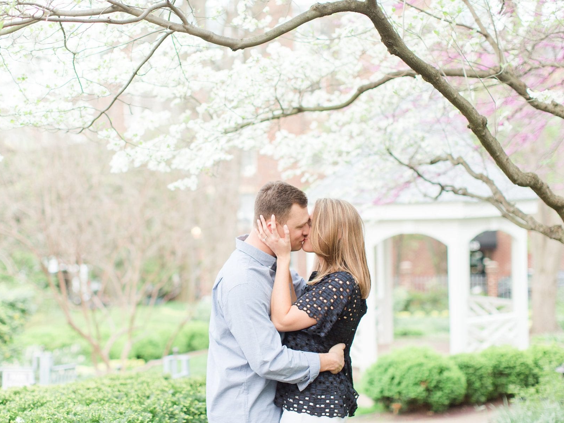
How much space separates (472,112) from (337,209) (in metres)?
0.99

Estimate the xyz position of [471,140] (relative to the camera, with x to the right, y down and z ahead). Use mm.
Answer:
(2558, -960, 7622)

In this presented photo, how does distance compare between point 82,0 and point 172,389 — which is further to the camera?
point 172,389

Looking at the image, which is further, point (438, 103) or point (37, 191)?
point (37, 191)

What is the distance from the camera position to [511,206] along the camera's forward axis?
4.50 metres

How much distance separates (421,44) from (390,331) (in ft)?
29.8

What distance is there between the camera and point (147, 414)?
12.7ft

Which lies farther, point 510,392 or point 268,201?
point 510,392

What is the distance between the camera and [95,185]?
997 cm

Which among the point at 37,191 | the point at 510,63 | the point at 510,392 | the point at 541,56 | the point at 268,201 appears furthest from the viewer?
the point at 37,191

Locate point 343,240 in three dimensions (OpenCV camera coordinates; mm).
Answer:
(311, 145, 2848)

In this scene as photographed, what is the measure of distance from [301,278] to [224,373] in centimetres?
76

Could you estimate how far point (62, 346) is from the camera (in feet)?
37.4

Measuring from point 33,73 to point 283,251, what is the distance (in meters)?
3.58

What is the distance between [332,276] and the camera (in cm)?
278

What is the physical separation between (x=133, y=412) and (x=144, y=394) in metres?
0.56

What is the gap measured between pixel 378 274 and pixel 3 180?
314 inches

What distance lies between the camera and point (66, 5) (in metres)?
3.40

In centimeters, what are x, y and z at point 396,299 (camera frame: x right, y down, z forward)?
(364, 278, 1793)

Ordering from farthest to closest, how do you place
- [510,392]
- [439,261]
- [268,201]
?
1. [439,261]
2. [510,392]
3. [268,201]

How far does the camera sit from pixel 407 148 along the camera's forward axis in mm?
6254

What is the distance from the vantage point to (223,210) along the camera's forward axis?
11867mm

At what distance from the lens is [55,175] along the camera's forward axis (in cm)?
937
